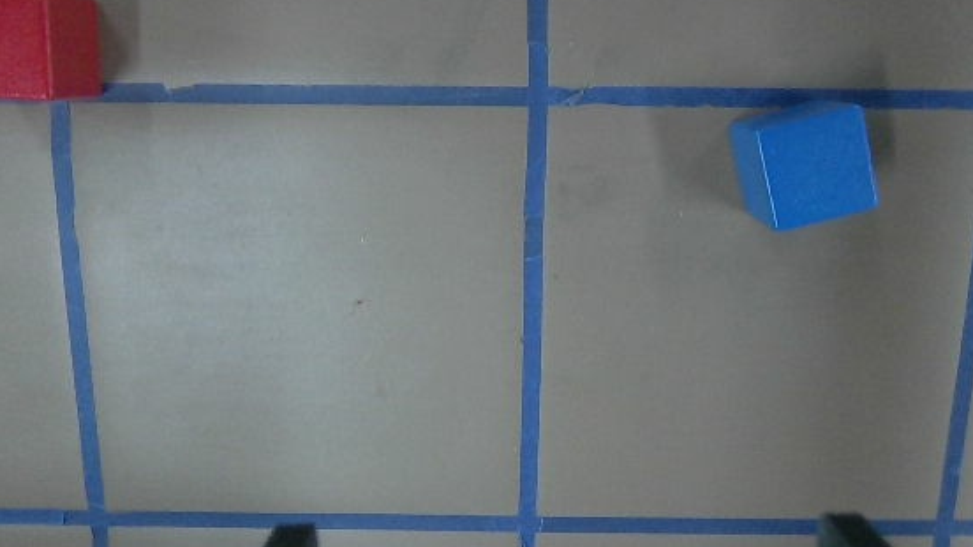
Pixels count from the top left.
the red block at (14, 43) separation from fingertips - 14 in.
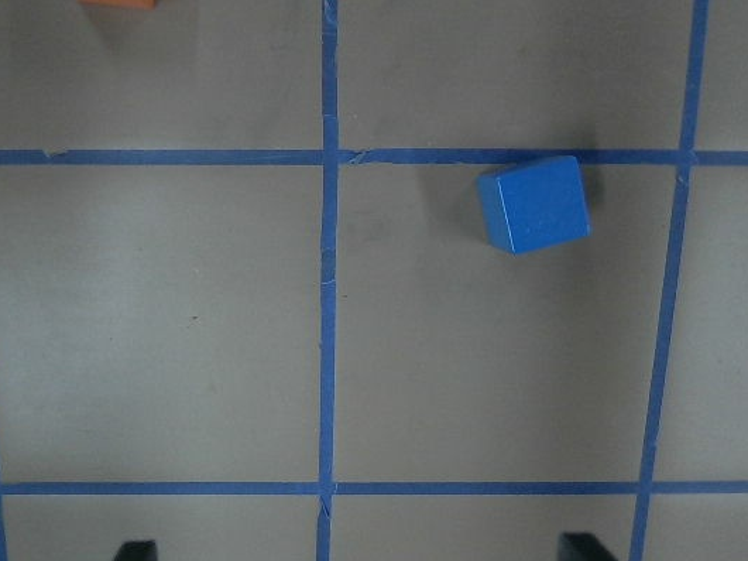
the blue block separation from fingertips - 12 in.
